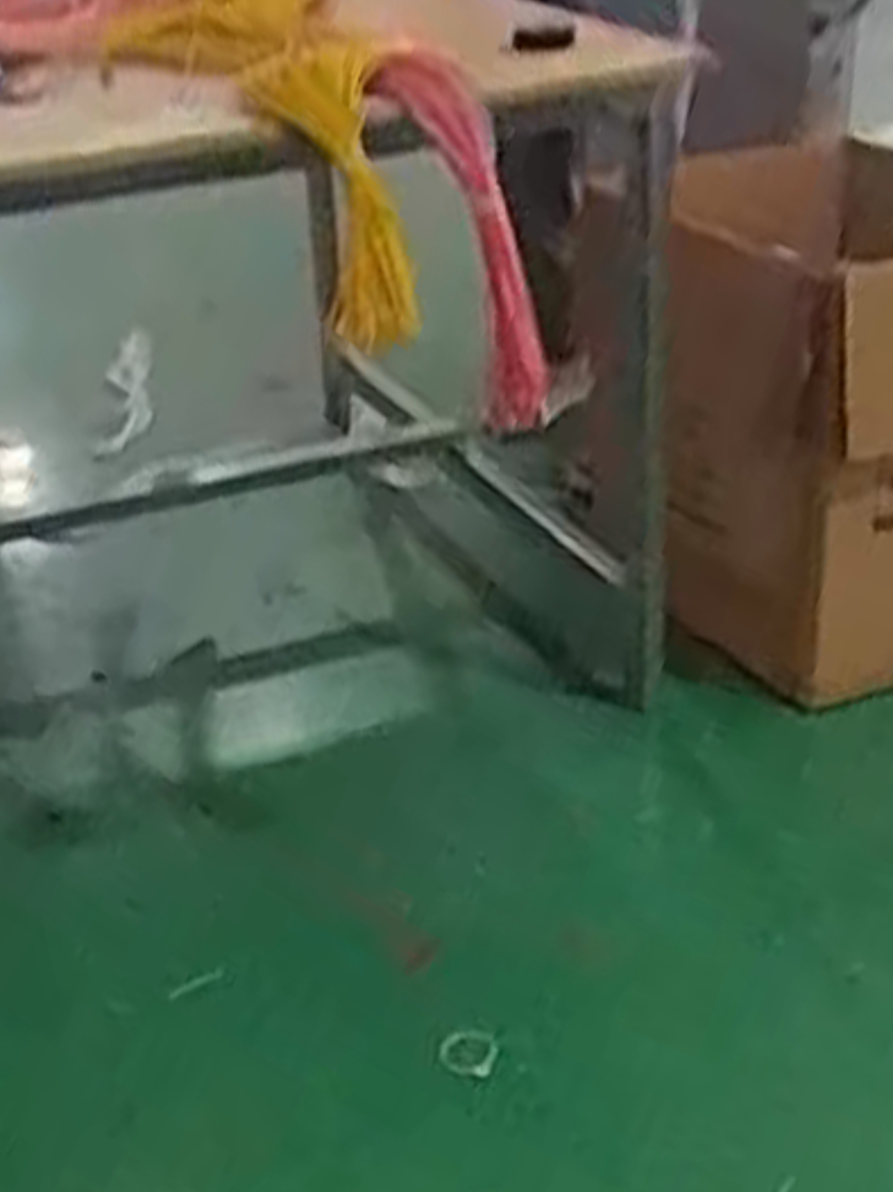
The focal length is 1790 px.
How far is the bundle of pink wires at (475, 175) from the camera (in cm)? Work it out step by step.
Opposite edges: (398, 40), (540, 422)
True size ≈ 34.6 cm
Size in the image = √((540 - 398)² + (422 - 40)²) = 408 px
Depth = focal length · true size / size in the image = 1790 · 34.6 / 408 = 151.8 cm
